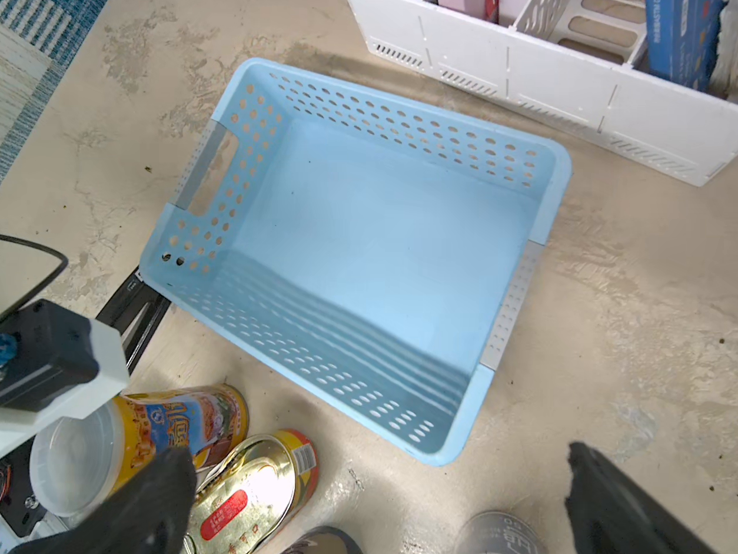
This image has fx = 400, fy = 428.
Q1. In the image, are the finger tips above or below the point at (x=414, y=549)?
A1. In the image, the finger tips are above the point at (x=414, y=549).

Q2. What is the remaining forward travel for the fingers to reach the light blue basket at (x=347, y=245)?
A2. Around 28 cm to go.

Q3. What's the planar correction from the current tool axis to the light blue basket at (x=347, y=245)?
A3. Move the gripper 3 cm left and 8 cm down.

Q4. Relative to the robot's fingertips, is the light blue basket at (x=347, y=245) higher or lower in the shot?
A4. The light blue basket at (x=347, y=245) is higher in the shot.

